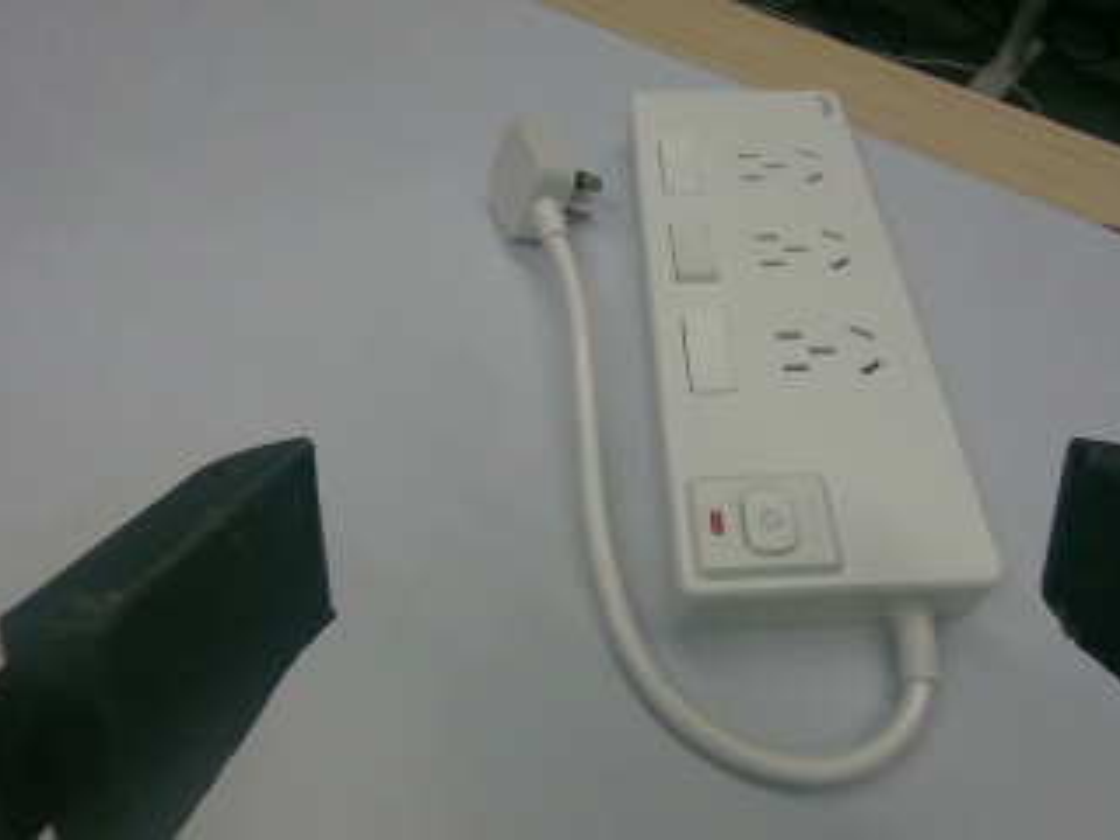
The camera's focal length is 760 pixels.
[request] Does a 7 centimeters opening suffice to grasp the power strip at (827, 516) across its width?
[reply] no
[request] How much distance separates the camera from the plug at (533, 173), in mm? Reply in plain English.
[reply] Looking through the camera, the plug at (533, 173) is about 270 millimeters away.
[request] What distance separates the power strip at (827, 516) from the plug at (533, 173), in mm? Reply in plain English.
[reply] The distance from the power strip at (827, 516) to the plug at (533, 173) is 157 millimeters.
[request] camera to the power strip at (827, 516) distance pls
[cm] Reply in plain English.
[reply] The camera sees the power strip at (827, 516) at a depth of 20.2 centimeters.
